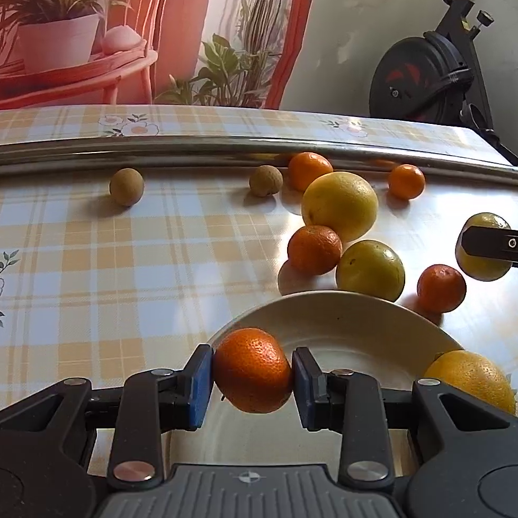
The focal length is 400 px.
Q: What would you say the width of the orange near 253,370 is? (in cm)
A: 2.8 cm
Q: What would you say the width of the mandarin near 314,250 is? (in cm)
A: 3.9 cm
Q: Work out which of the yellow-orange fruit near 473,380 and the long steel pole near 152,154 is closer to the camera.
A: the yellow-orange fruit
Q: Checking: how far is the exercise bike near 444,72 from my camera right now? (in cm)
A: 106.5 cm
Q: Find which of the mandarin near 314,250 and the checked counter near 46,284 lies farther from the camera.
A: the mandarin
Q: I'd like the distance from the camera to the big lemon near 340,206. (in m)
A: 0.278 m
